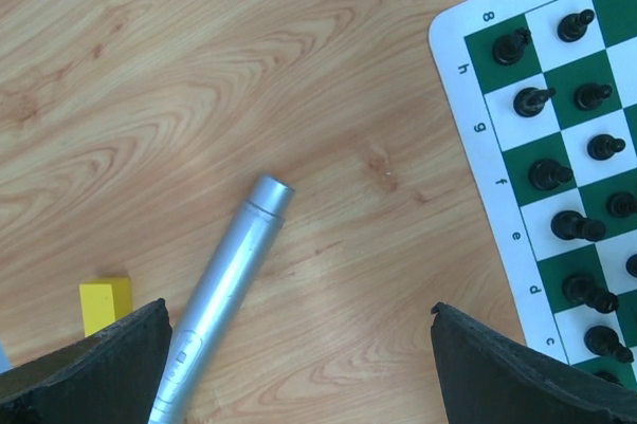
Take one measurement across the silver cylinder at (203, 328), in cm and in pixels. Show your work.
Actual size ≈ 3.0 cm
Edge pixels: (181, 317), (222, 337)
Size in the image = sqrt((222 - 181)^2 + (337 - 317)^2) = 46 px
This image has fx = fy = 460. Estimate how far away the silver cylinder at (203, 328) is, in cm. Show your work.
Depth = focal length * actual size / size in the image = 460 * 3.0 / 46 = 30.0 cm
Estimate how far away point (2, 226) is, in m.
0.341
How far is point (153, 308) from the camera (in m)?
0.134
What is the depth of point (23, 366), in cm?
9.0
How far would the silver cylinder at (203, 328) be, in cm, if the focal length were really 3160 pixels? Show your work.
Depth = focal length * actual size / size in the image = 3160 * 3.0 / 46 = 206.1 cm
